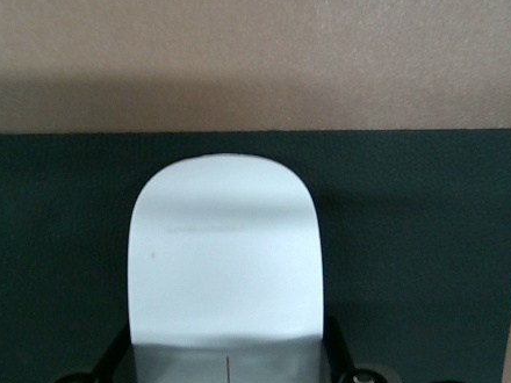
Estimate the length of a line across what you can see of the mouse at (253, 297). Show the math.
Actual span ≈ 6.0 cm
Edge pixels: (128, 297), (323, 297)
Span in pixels = 323 − 128 = 195 px
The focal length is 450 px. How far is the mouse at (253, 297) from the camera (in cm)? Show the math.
Depth = focal length × actual span / span in pixels = 450 × 6.0 / 195 = 13.8 cm
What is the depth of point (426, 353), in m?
0.169
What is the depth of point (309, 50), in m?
0.138
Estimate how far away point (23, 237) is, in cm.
14.8
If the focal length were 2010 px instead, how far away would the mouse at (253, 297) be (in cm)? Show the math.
Depth = focal length × actual span / span in pixels = 2010 × 6.0 / 195 = 61.8 cm
